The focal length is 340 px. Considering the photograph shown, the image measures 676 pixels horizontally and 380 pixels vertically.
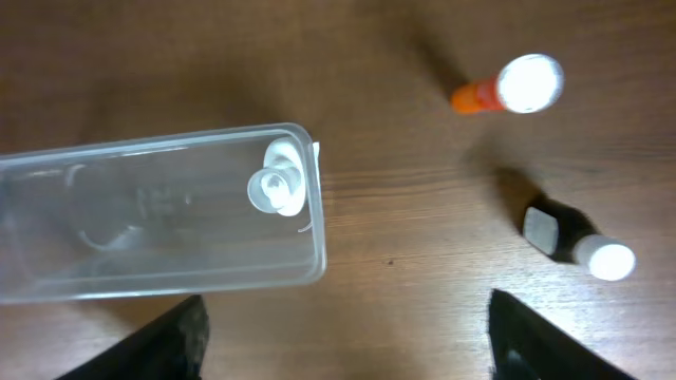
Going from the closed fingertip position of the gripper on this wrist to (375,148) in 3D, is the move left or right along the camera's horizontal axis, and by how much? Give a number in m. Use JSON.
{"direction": "right", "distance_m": 0.043}

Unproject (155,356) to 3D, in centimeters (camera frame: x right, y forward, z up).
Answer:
(-3.3, 6.2, -3.1)

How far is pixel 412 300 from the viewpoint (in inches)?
15.39

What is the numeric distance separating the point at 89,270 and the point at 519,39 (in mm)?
546

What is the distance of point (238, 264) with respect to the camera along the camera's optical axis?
15.71 inches

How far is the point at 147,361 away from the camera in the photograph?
0.199ft

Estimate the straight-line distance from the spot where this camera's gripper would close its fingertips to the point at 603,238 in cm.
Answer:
26.6

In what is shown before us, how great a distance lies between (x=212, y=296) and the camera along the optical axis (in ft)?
1.34

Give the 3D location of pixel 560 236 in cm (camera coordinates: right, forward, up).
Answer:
(19.4, 29.3, -4.2)

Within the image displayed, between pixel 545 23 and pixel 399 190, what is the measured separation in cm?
21.3

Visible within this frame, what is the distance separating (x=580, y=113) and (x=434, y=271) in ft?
0.72

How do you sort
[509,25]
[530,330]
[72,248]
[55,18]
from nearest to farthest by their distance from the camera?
[530,330]
[509,25]
[55,18]
[72,248]

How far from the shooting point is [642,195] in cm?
35.0

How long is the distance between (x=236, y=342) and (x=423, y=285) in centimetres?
23.7

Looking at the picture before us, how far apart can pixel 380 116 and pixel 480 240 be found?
0.17m

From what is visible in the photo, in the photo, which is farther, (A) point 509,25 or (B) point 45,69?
(B) point 45,69

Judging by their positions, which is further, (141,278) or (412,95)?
(141,278)

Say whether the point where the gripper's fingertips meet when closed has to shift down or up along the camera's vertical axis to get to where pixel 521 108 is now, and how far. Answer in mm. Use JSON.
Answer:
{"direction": "up", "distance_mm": 86}

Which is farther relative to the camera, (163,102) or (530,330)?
(163,102)

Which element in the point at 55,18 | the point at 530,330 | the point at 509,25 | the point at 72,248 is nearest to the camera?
the point at 530,330

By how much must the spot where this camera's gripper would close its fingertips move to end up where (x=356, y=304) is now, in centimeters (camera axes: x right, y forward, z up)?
(2.5, 30.3, -10.0)

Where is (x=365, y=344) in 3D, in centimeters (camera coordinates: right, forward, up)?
(3.7, 40.6, -18.6)

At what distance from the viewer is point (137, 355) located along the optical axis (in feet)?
0.20

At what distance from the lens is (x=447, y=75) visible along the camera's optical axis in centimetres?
34.1

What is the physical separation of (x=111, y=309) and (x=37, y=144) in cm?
21.5

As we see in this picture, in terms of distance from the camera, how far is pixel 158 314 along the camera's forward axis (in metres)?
0.42

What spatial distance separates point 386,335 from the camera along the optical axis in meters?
0.40
